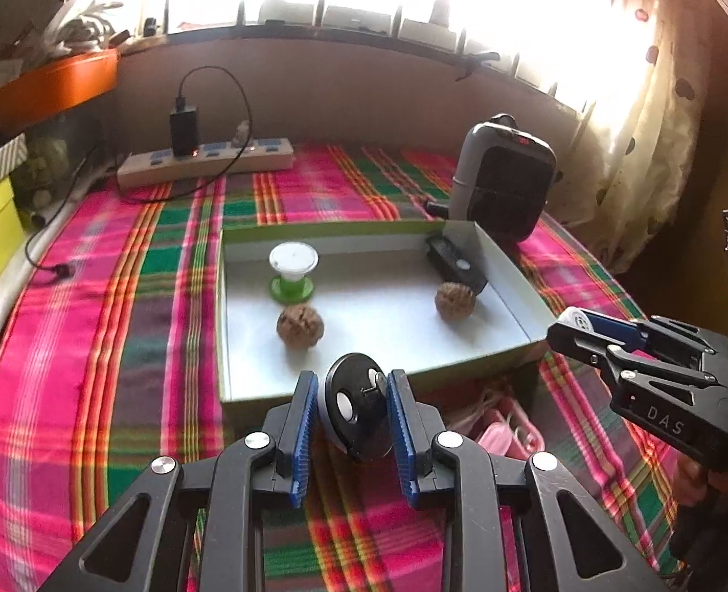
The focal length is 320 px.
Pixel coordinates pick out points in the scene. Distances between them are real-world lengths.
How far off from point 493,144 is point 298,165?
0.272 m

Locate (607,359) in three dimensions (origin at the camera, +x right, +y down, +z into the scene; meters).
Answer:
(0.126, 0.032, 0.124)

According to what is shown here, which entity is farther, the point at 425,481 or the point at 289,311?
the point at 289,311

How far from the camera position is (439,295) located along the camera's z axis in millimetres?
239

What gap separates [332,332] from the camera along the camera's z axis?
21.6 centimetres

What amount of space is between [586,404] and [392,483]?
18.1cm

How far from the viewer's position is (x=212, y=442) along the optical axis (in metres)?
0.146

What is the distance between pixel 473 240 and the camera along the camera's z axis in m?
0.304

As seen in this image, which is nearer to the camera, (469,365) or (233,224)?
(469,365)

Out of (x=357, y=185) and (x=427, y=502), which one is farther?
(x=357, y=185)

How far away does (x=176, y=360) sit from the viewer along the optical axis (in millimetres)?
175

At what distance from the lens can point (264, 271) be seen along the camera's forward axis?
9.63 inches

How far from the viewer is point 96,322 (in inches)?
6.97

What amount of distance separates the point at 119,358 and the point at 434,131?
63.4 centimetres

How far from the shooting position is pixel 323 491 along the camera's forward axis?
0.461ft

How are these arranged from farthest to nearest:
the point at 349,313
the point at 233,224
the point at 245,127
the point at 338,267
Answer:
the point at 245,127 > the point at 233,224 > the point at 338,267 > the point at 349,313

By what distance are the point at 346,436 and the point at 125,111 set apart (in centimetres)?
62.0

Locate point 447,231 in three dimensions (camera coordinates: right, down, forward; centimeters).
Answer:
(8.2, -6.3, 29.8)

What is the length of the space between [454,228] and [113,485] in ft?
1.120

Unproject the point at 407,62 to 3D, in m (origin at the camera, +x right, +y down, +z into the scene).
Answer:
(0.084, -0.429, 0.462)

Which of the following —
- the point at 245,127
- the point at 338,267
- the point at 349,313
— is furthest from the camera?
the point at 245,127

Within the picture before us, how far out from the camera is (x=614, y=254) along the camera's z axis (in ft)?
2.272

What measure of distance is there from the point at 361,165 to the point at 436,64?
0.278 meters
